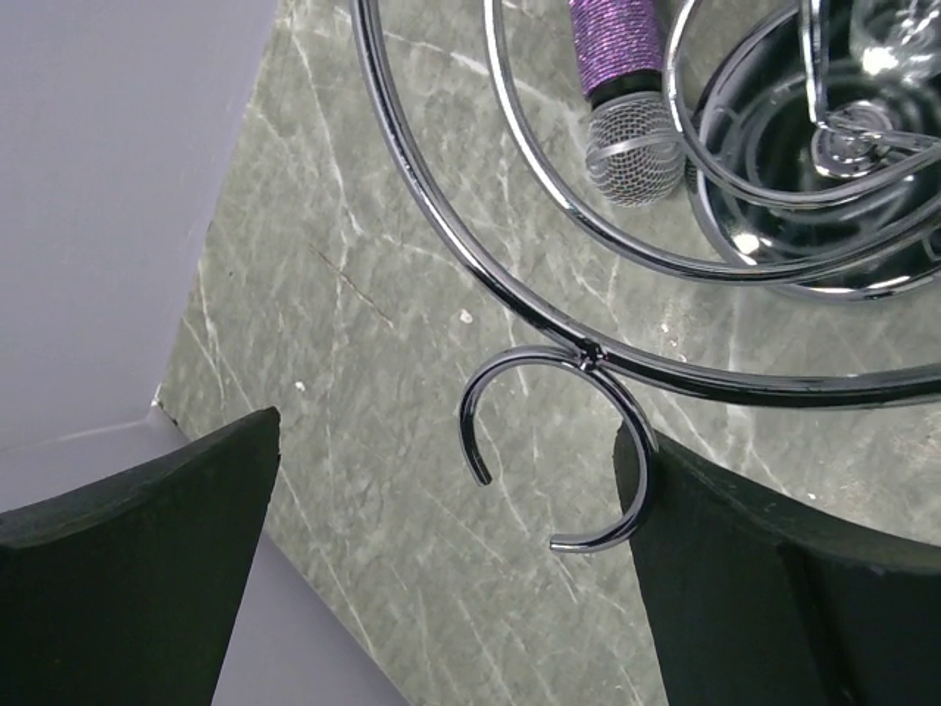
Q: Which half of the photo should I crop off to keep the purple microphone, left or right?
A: left
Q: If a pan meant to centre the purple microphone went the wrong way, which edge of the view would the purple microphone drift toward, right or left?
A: right
